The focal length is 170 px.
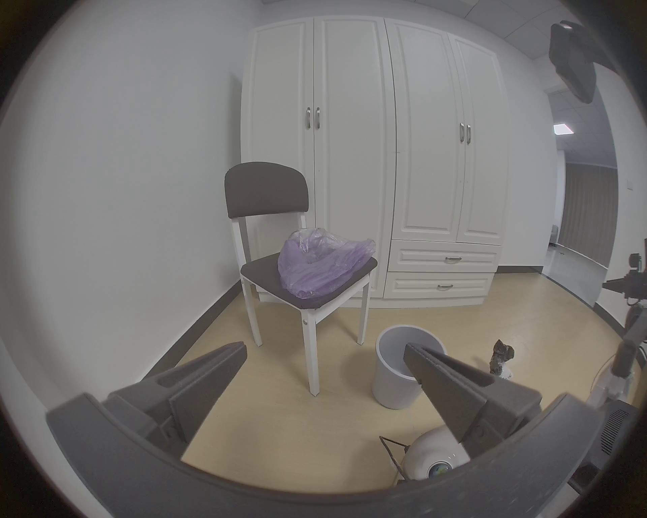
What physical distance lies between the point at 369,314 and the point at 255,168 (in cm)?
95.0

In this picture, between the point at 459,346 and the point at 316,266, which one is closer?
the point at 316,266

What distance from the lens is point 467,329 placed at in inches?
30.82

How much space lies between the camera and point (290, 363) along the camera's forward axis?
0.683 metres

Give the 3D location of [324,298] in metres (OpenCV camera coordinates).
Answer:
(0.002, 0.091, 0.402)

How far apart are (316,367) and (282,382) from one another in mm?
227

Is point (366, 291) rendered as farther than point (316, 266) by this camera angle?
Yes

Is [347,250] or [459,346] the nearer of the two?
[347,250]

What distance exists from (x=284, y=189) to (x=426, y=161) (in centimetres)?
70.6

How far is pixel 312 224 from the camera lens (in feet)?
2.942

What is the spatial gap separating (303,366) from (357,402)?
26.9cm

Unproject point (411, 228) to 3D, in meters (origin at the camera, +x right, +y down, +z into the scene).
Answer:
(0.462, -0.163, 0.852)

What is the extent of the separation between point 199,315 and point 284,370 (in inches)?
22.33

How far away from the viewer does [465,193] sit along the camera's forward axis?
0.747m

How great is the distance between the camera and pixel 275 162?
0.797m

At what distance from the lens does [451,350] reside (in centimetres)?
67.2

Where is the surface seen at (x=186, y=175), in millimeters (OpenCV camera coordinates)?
(-680, -420, 682)

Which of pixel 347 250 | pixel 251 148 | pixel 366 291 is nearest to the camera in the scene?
pixel 347 250

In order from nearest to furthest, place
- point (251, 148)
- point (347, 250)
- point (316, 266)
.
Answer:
point (316, 266), point (347, 250), point (251, 148)

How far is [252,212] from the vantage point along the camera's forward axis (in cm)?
60.1

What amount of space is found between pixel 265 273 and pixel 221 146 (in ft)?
3.239

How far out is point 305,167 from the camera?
2.611ft

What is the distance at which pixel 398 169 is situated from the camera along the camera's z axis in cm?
75.4
